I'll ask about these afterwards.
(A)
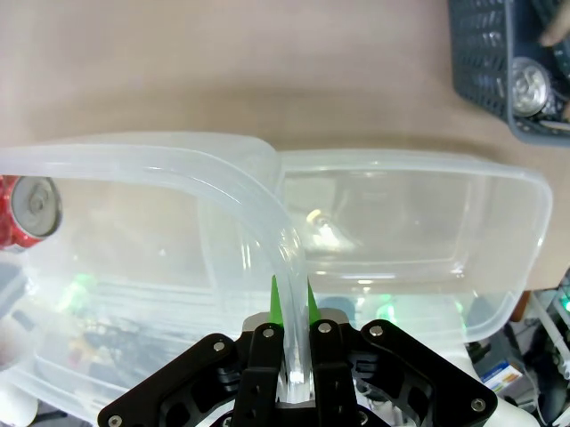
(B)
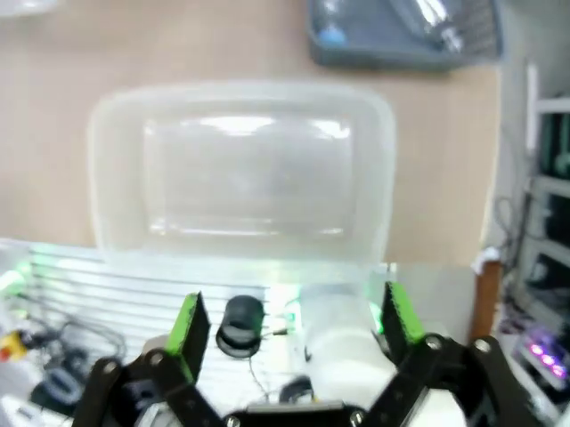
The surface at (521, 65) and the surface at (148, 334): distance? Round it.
182 cm

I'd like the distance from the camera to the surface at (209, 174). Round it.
41 cm

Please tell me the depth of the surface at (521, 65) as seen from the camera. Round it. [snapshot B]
113 cm

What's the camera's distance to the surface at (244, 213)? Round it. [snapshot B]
43 cm

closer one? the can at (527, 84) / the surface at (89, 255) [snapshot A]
The can at (527, 84)

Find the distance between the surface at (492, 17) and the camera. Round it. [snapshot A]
17 cm

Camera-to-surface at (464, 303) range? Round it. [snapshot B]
138 cm

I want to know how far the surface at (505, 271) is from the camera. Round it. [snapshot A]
31 cm

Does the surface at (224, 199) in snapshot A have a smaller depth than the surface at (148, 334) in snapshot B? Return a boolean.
True

